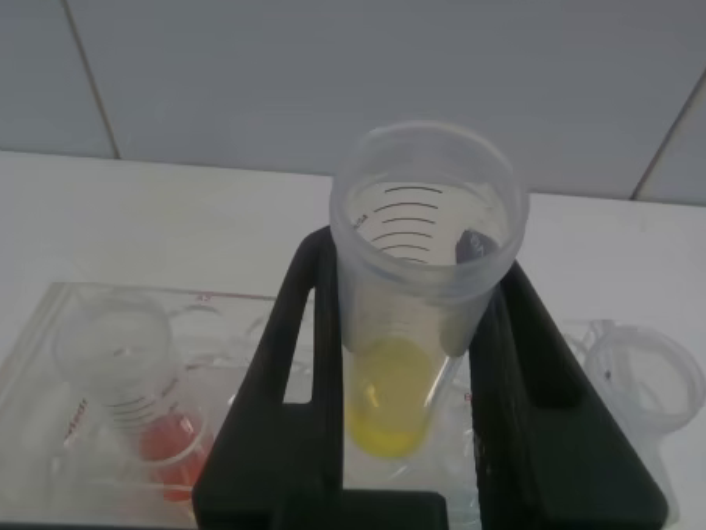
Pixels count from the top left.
- Is the distance from the camera to pixel <566, 516> greater than the distance to pixel <293, 228>? Answer yes or no.
- no
- Is the distance from the camera to pixel <178, 460> greater than the distance to pixel <67, 184>? Answer yes or no.
- no
- Is the distance from the camera to pixel <119, 449> greater than the distance to pixel <116, 128>? Answer yes or no.
- no
- What's the camera depth reading for pixel <621, 451>?
- 7.1 cm
- Can you estimate how far pixel <621, 451> is from pixel <178, 460>?
- 15.5 cm
